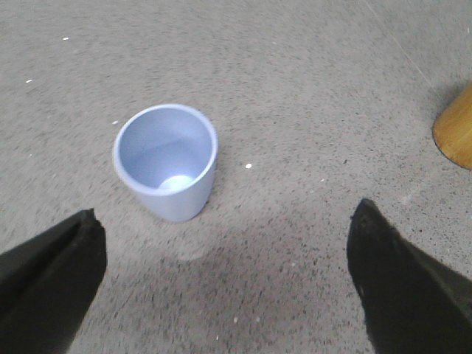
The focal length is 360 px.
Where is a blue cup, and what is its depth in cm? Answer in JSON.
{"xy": [166, 147], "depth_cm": 33.9}
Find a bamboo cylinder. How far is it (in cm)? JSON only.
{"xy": [453, 125], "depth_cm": 38.2}
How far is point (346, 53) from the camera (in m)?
0.479
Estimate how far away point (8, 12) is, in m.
0.494
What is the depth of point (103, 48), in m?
0.468
